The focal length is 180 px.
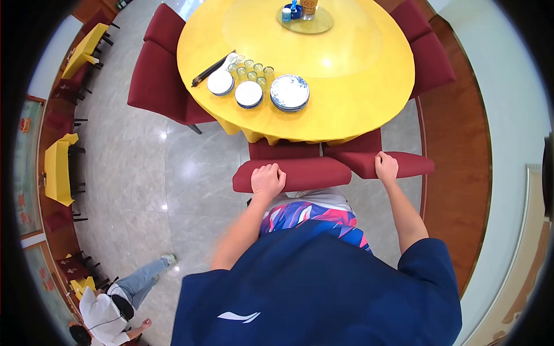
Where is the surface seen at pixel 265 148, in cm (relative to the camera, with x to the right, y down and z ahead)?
(-12.4, -16.8, 103.2)

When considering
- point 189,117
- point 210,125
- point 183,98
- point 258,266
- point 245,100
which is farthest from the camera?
point 210,125

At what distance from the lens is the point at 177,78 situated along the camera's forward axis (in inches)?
30.84

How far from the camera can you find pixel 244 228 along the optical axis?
1.404 ft

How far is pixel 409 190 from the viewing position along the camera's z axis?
1510 millimetres

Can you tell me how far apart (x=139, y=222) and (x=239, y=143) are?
1.474 metres

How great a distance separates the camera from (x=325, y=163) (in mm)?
650

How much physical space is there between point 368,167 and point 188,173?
4.965 ft

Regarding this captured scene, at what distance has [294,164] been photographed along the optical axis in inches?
26.56

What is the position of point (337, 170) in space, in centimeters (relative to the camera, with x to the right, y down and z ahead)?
(18.7, -2.4, 62.9)

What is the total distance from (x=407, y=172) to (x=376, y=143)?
0.548 m

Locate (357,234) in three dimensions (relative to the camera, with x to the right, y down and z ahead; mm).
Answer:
(173, 138, 389)

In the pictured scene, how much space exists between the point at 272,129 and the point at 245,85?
0.230 metres

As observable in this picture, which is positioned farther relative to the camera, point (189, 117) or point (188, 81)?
point (189, 117)

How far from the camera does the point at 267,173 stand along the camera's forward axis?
54.2cm

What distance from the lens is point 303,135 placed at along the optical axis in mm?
765

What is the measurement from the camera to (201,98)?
0.729 meters

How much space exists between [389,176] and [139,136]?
2175mm

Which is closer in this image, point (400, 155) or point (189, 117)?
point (400, 155)

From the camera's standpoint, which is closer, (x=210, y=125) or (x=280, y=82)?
(x=280, y=82)

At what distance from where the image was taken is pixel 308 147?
1.045 metres

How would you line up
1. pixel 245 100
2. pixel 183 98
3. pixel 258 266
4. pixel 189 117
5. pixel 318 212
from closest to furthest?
pixel 258 266 < pixel 318 212 < pixel 245 100 < pixel 183 98 < pixel 189 117

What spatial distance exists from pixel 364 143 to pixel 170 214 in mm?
1791
